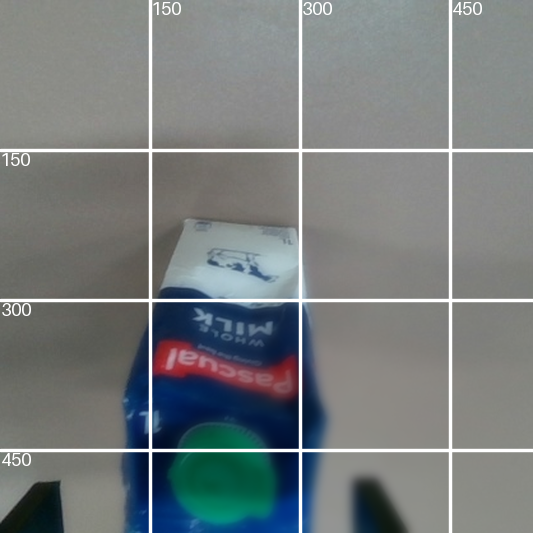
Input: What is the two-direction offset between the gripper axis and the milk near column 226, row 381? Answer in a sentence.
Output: Move the gripper 0.006m to the right and 0.031m up.
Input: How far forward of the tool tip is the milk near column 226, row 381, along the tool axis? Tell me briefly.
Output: Still 0.020m.
